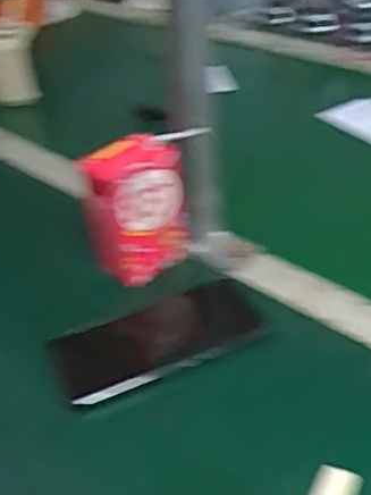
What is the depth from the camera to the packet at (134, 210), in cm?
51.8
